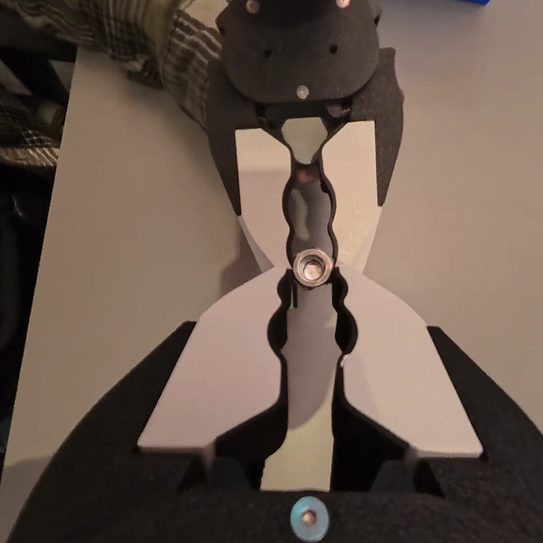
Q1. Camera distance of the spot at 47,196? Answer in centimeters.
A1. The spot at 47,196 sits about 33.0 cm away.

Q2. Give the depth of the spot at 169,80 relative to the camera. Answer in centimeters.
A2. I'd say 25.5 cm.

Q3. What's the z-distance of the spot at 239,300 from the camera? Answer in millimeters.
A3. Approximately 105 mm.

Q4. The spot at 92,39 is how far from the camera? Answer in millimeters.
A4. 299 mm.

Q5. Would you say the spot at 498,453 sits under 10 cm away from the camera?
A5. Yes.

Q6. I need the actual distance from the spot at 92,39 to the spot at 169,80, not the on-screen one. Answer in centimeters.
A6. Roughly 9.7 cm.

